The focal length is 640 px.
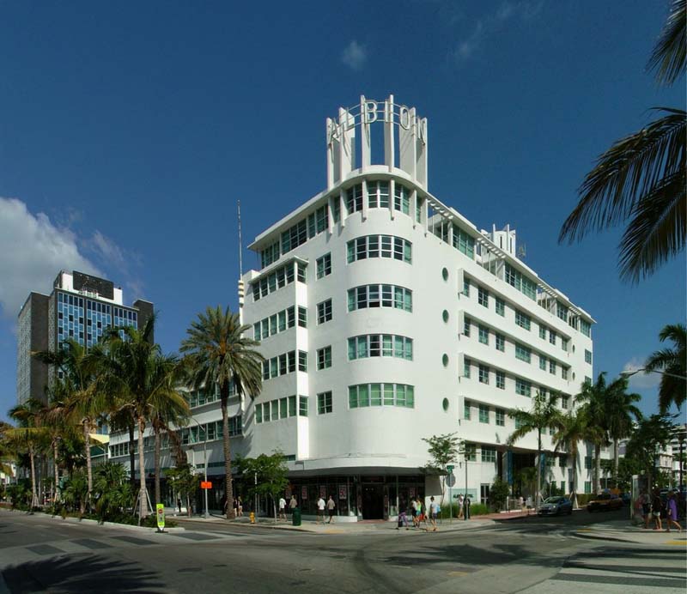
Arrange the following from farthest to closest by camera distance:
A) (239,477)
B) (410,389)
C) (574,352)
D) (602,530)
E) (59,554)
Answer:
1. (574,352)
2. (239,477)
3. (410,389)
4. (602,530)
5. (59,554)

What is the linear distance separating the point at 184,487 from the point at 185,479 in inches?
26.2

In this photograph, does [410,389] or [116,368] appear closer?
[116,368]

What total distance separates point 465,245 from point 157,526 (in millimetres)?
34223

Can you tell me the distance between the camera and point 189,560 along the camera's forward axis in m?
19.3

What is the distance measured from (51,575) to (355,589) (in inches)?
355

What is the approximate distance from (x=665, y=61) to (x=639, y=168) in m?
1.47

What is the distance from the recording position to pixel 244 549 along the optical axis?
22.6 m

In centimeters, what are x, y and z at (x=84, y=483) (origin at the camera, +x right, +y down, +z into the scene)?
(-1919, 1384, 4766)

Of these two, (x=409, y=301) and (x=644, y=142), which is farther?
(x=409, y=301)

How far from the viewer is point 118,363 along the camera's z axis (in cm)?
3816

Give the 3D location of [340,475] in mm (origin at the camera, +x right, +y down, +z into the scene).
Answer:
(-211, 12558, 45094)

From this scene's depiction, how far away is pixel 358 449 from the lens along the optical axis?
43.0 meters

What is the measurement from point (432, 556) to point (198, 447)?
47.6 m

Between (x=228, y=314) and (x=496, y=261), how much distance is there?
26.6m

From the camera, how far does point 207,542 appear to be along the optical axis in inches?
1079

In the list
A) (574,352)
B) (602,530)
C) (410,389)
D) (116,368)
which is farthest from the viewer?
(574,352)

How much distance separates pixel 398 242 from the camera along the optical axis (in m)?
46.0

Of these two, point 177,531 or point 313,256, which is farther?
point 313,256

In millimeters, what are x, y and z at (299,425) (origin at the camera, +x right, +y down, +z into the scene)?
(-3267, 9485, 47500)

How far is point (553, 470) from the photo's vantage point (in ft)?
220

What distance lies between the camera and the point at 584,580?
1421cm

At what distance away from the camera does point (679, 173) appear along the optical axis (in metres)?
9.09
